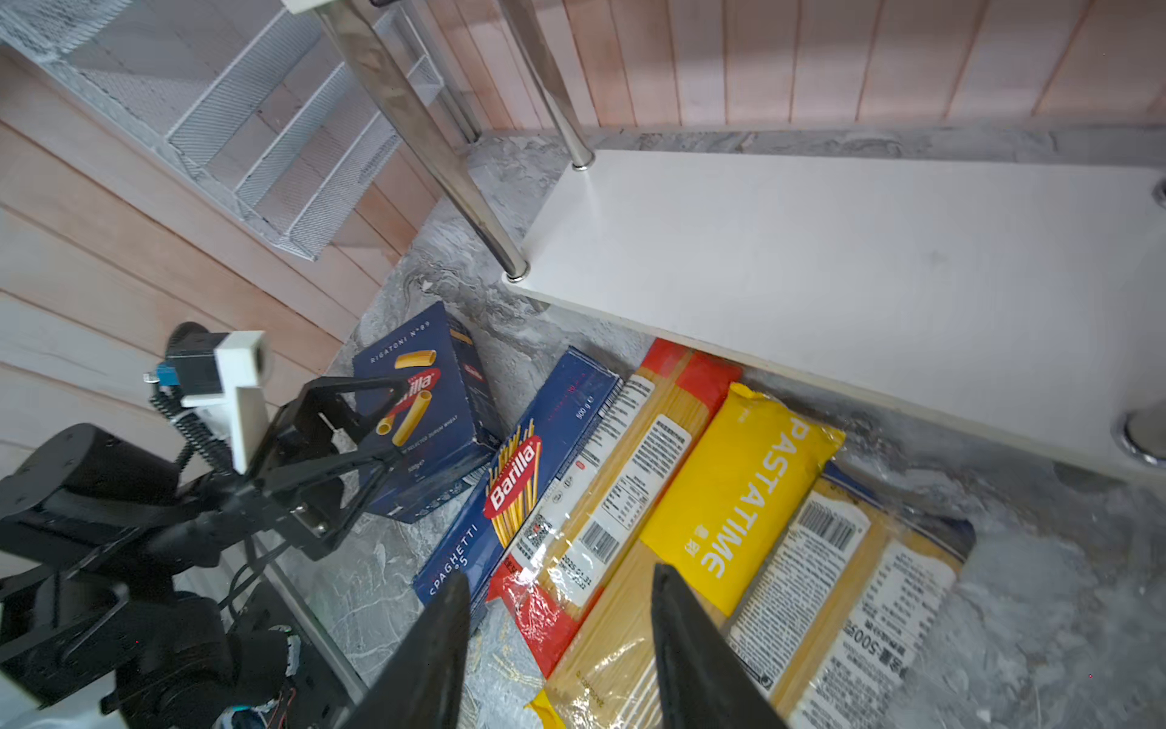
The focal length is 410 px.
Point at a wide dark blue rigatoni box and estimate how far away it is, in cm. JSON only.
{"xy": [443, 423], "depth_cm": 40.5}
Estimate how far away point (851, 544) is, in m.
0.27
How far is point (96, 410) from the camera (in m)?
0.51
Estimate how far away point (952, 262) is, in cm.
28.6
